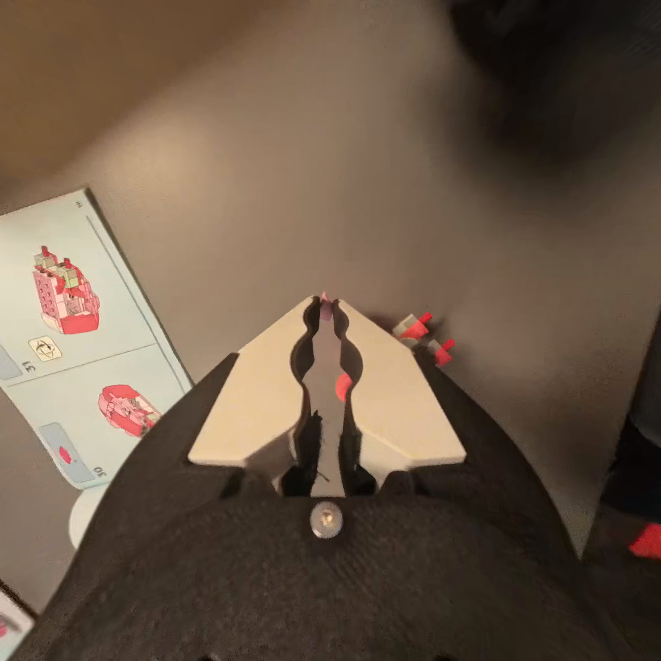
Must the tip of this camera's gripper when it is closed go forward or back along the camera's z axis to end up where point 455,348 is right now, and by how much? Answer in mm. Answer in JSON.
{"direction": "forward", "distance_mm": 46}

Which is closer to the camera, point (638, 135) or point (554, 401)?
point (638, 135)

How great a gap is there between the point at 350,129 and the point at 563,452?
29.5 centimetres

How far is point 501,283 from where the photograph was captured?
183mm

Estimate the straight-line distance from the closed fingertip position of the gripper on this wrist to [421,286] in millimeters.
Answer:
68

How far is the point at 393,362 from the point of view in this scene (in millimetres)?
93

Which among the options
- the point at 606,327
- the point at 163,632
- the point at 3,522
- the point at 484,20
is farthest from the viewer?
the point at 3,522

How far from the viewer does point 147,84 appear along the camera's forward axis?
0.141 m

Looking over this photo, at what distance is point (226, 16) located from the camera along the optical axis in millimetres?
134

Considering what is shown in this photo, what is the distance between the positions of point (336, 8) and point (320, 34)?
0.042 ft

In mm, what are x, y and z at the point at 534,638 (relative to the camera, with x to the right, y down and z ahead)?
(28, 42, 38)

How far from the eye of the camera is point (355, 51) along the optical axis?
5.50 inches

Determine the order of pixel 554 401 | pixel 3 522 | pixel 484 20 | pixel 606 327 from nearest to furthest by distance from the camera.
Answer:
pixel 484 20 → pixel 606 327 → pixel 554 401 → pixel 3 522

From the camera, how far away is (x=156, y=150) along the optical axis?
151 millimetres

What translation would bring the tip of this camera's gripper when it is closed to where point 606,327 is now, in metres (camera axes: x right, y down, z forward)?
(0.195, 0.013, 0.044)

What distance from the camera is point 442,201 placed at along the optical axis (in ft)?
0.542

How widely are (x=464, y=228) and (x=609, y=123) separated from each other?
9.1 centimetres

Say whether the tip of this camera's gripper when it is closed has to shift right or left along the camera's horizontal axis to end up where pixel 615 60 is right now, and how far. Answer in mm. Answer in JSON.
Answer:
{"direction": "right", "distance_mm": 148}

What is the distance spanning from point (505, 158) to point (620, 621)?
8.521 feet

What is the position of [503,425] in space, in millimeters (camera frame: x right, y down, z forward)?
(139, 76, 223)

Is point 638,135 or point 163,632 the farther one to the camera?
point 638,135

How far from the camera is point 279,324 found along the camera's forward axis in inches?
4.43

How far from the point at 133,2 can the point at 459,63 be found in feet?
0.527

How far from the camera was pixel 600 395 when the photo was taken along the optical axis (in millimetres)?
216

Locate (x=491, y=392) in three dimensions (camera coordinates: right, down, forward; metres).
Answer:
(0.123, 0.048, 0.212)

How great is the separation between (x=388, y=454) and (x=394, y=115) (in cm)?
16.9
